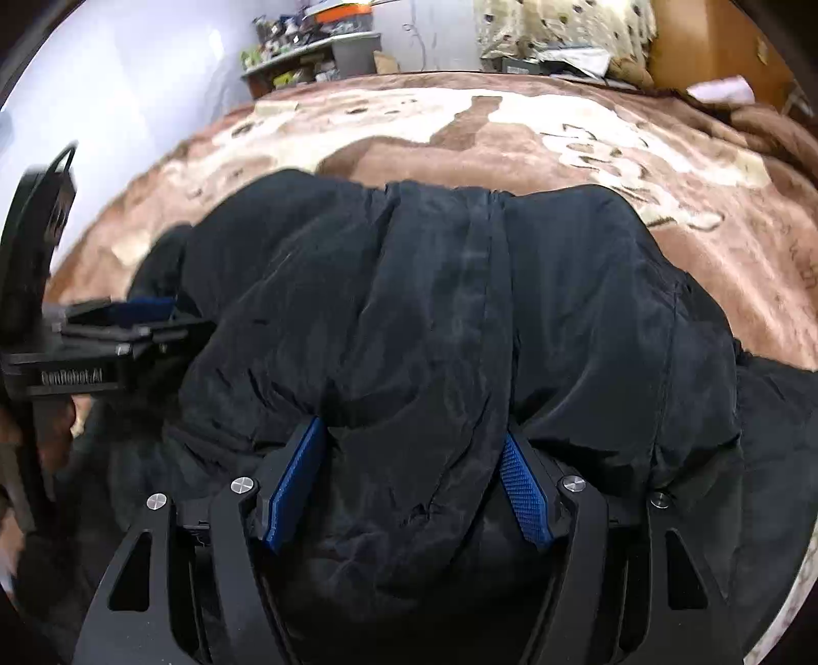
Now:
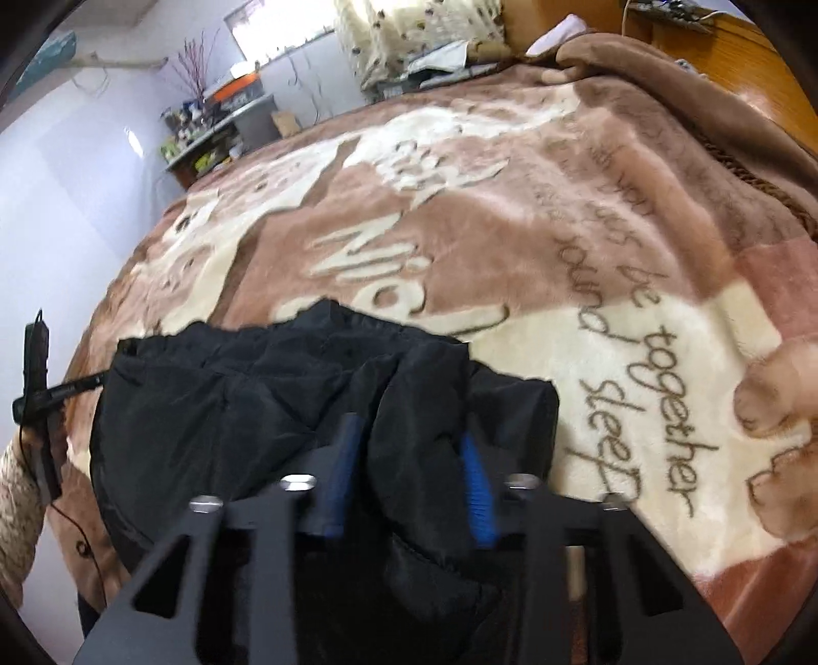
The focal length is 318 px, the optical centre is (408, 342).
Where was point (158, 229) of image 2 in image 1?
[211, 129]
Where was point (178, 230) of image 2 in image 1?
[234, 135]
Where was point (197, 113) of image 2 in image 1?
[293, 28]
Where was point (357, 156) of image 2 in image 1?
[508, 116]
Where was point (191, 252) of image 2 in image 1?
[242, 162]
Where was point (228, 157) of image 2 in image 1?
[314, 81]
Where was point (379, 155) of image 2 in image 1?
[542, 127]
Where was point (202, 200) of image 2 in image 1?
[273, 110]
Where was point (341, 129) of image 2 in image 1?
[471, 84]
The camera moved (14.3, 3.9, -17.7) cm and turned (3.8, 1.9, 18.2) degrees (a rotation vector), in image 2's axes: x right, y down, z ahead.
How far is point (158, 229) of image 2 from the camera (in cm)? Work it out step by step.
Match in image 1: (211, 129)
Lens distortion: too large to triangulate
Estimated depth ~ 85.7 cm
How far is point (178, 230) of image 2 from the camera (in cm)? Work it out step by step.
Match in image 1: (234, 135)
Lens distortion: too large to triangulate
Estimated depth ~ 82.2 cm
